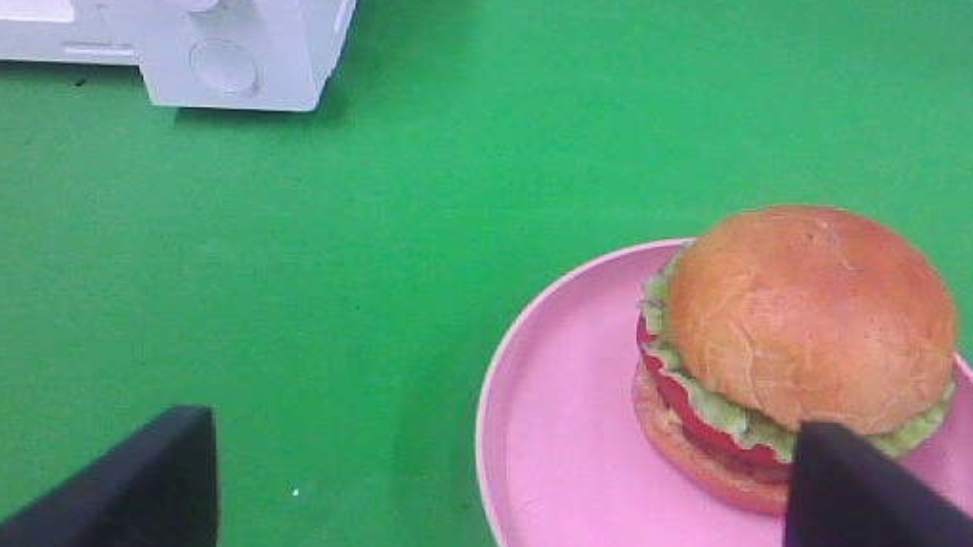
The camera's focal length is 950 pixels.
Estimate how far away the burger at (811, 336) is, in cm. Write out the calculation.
Actual size ≈ 13.3 cm
Edge pixels: (639, 419), (939, 276)
Apparent size = √((939 − 639)² + (419 − 276)²) = 332 px
Depth = focal length × actual size ÷ apparent size = 950 × 13.3 ÷ 332 = 38.1 cm
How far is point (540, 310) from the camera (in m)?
0.441
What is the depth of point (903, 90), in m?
0.570
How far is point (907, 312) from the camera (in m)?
0.353
